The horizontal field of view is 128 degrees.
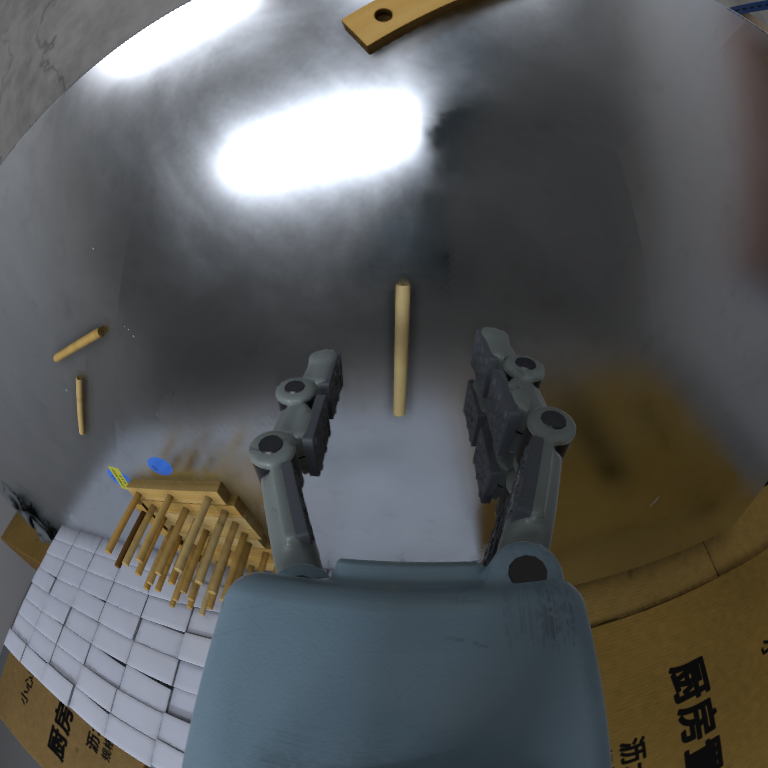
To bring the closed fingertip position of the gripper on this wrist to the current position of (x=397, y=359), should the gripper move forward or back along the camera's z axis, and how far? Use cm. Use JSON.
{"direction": "forward", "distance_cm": 8.0}

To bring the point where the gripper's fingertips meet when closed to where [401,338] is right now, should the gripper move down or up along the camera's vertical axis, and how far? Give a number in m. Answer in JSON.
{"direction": "up", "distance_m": 0.027}

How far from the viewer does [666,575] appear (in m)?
0.439

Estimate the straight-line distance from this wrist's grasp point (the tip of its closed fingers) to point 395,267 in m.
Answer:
0.086

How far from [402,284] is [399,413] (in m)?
0.096

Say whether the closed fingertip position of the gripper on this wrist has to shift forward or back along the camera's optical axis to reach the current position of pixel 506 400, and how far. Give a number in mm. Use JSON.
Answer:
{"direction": "back", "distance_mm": 48}

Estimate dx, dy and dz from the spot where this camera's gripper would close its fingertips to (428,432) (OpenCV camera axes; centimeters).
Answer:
(2.6, 4.1, 12.7)

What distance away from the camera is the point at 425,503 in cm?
32.9

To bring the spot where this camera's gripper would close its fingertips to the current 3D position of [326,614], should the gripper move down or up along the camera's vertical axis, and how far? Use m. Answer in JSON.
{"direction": "down", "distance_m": 0.038}

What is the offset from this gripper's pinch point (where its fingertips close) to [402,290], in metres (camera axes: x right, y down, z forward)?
(0.002, -0.053, 0.052)

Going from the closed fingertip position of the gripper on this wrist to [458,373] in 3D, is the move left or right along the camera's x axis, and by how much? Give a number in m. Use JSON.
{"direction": "right", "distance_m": 0.043}

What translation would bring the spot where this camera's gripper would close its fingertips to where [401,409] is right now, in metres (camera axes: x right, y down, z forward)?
(0.003, 0.021, 0.104)

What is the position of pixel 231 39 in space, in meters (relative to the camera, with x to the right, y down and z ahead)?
(-0.089, -0.200, 0.113)

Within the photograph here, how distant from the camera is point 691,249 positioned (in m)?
0.166

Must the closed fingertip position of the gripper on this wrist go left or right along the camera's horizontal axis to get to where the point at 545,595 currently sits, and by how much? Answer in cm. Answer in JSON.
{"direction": "right", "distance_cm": 1.8}

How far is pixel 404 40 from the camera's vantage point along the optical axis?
118 millimetres

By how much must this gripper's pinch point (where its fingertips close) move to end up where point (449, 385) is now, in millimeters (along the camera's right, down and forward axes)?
(38, 3, 100)

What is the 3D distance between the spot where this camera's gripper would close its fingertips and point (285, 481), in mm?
73
